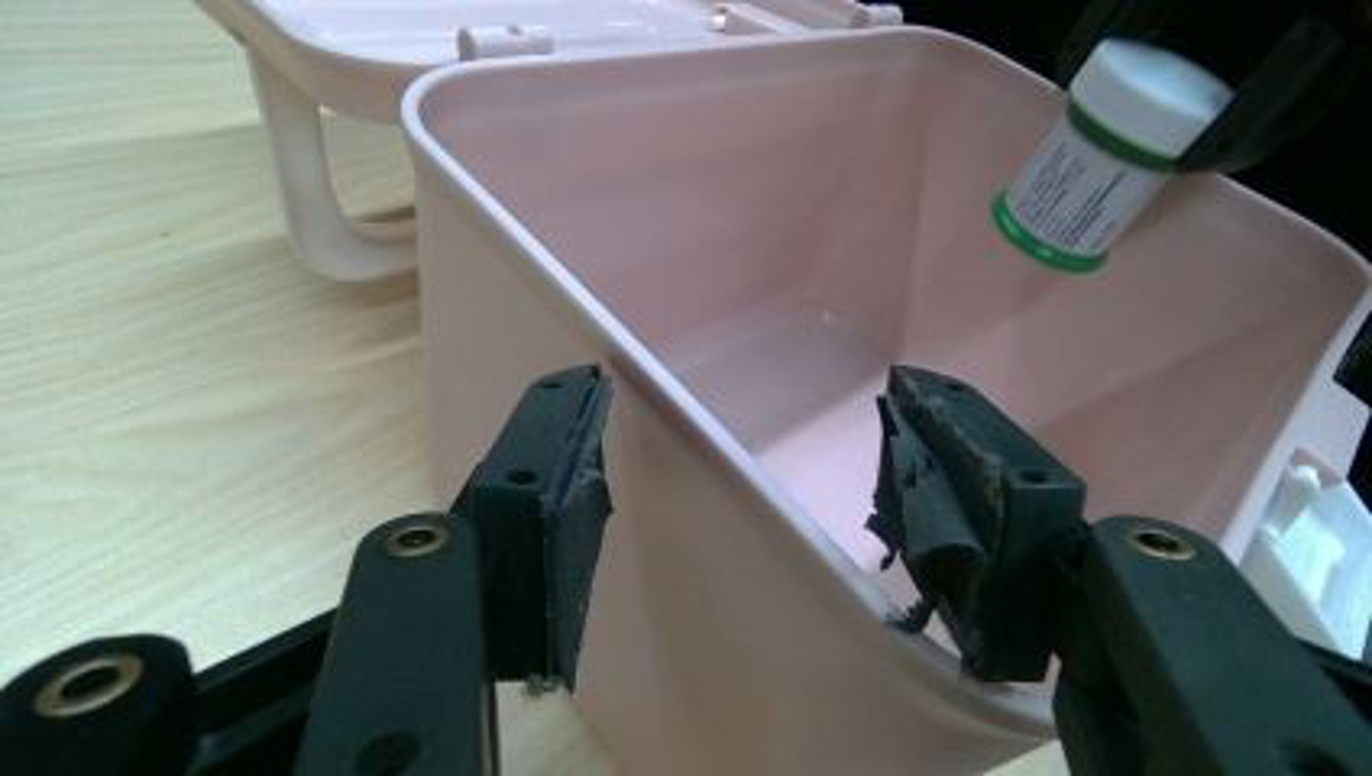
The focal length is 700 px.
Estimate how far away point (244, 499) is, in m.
0.202
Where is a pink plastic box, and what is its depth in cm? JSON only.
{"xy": [707, 224], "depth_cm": 24.7}
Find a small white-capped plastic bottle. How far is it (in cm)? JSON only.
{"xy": [1147, 101], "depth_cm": 17.5}
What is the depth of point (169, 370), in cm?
22.6
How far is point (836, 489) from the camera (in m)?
0.259
